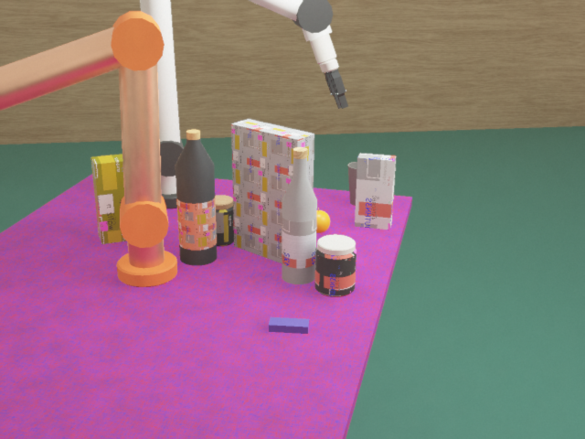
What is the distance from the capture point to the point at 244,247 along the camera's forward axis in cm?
182.5

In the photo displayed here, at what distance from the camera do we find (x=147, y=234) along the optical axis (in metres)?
1.606

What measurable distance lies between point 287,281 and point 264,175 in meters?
0.248

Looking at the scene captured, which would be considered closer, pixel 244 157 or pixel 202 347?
pixel 202 347

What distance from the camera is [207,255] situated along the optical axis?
1.744 meters

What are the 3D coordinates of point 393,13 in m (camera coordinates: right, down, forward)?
(0.699, -1.426, 5.178)

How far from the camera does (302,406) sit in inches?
49.30

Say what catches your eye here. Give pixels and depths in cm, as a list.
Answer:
- bottle (196,203): 168.7 cm
- box (263,182): 171.9 cm

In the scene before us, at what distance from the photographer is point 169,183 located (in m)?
2.074

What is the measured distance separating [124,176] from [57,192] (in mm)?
2849

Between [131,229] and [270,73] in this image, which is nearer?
[131,229]

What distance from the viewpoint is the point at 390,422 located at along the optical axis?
2368mm

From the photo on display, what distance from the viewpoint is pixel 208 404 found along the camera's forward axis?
49.39 inches

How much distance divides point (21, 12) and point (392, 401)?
12.119 ft

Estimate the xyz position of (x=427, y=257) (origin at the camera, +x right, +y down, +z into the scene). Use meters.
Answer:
(0.632, 0.178, 3.505)

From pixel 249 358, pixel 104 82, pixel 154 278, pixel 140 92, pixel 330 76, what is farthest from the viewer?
pixel 104 82

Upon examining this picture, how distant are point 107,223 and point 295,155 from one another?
0.550 metres

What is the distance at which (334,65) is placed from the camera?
6.809 feet
